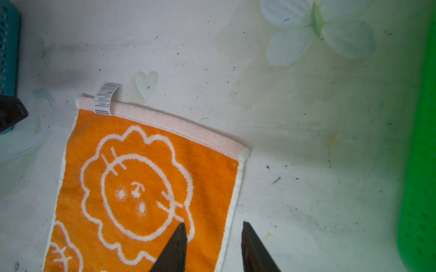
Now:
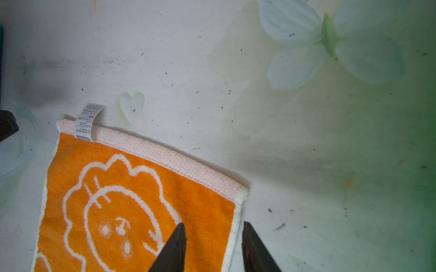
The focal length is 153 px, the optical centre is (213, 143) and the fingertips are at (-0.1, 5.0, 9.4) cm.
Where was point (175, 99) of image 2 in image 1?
[186, 76]
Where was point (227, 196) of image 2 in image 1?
[232, 155]
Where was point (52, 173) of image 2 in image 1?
[72, 145]
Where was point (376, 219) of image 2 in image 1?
[354, 168]
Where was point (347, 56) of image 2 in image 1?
[331, 36]
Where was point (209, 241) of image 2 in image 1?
[216, 196]
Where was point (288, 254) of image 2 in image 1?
[283, 203]
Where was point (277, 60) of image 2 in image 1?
[274, 41]
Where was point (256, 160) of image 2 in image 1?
[256, 125]
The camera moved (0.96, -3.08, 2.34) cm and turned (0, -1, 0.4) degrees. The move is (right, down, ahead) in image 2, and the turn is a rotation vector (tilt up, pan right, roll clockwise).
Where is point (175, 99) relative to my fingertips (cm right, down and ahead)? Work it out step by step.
Same point in image 1: (186, 76)
Lens distortion: small, but non-square pixels can throw off triangulation
Estimated depth ≈ 15.1 cm
Right of the camera ≈ -3.8 cm
Down from the camera ≈ -4.1 cm
From the fingertips = (right, down, depth) - fingertips = (-3.8, -4.1, 15.1) - (-0.1, 5.0, 9.4) = (-3.7, -9.1, 5.7) cm
Between the fingers? no
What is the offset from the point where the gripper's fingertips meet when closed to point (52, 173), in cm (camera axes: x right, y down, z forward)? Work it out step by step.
Same point in image 1: (72, 145)
Lens distortion: small, but non-square pixels can throw off triangulation
Estimated depth ≈ 19.3 cm
Right of the camera ≈ -20.4 cm
Down from the camera ≈ 3.4 cm
From the fingertips = (right, down, depth) - fingertips = (-20.4, 3.4, 19.3) - (-0.1, 5.0, 9.4) = (-20.3, -1.6, 9.9) cm
Between the fingers? no
